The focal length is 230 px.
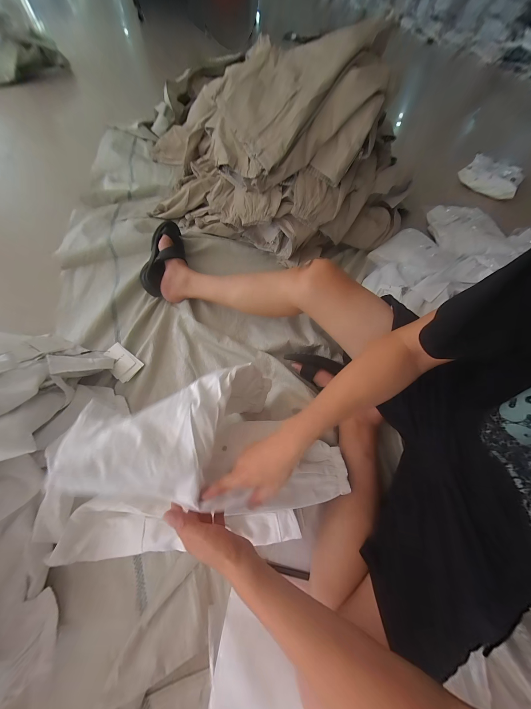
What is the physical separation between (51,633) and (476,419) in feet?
2.75

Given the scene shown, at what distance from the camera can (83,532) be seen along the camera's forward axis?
0.45 metres

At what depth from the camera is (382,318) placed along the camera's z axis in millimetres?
492

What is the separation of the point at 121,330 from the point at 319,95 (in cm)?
85.9

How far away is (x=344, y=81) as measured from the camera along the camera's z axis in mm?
624

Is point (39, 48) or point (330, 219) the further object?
point (39, 48)

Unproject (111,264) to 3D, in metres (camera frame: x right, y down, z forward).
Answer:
(-0.551, -0.324, 0.814)

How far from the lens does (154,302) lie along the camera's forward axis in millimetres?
738

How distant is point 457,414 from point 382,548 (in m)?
0.28

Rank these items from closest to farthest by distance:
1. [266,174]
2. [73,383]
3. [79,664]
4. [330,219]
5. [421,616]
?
[421,616]
[79,664]
[73,383]
[266,174]
[330,219]

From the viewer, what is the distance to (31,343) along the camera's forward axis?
0.56 meters

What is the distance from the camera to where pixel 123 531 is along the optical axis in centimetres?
46.4

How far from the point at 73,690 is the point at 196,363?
59.6 cm

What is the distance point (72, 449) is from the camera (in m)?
0.37

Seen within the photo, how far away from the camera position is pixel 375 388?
1.227ft

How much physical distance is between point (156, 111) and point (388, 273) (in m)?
1.26

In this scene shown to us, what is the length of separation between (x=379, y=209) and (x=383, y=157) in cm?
20.7

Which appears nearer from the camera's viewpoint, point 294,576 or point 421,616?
point 421,616

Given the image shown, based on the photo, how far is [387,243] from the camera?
0.88m

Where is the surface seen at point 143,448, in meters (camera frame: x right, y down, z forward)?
(-0.200, 0.153, 0.375)

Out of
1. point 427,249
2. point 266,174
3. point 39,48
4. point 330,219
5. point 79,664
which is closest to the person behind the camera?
point 79,664

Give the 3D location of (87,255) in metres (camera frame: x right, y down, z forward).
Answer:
(-0.644, -0.360, 0.824)

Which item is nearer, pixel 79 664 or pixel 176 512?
pixel 176 512
